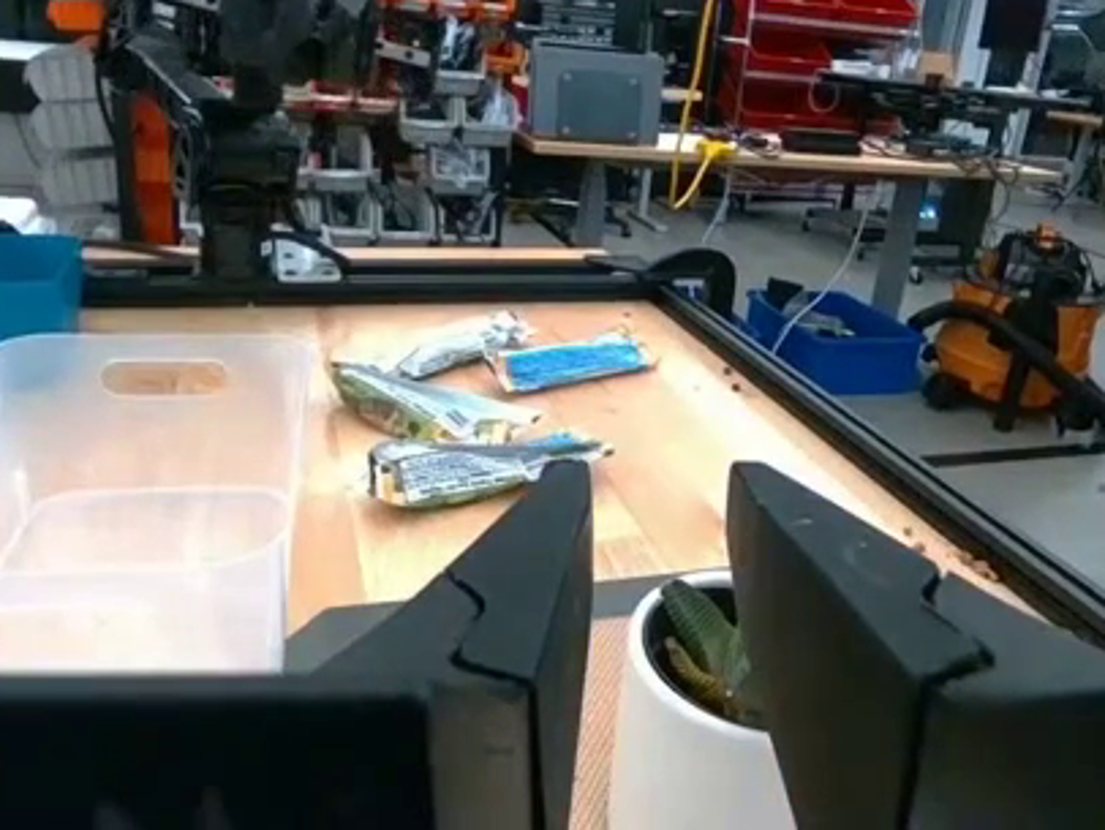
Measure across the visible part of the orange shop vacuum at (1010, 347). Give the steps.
Real size ~ 52.9 cm
Edge pixels: (998, 245), (1019, 415)
Size in the image = sqrt((1019 - 998)**2 + (415 - 245)**2) = 171 px
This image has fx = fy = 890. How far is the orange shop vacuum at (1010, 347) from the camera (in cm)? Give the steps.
Distance from the camera = focal length * real size / size in the image = 890 * 52.9 / 171 = 275.3 cm
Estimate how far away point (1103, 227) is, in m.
5.198
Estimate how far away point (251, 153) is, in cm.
66.8
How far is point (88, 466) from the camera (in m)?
0.426
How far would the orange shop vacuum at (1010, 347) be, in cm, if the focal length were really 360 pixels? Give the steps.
Distance from the camera = focal length * real size / size in the image = 360 * 52.9 / 171 = 111.4 cm
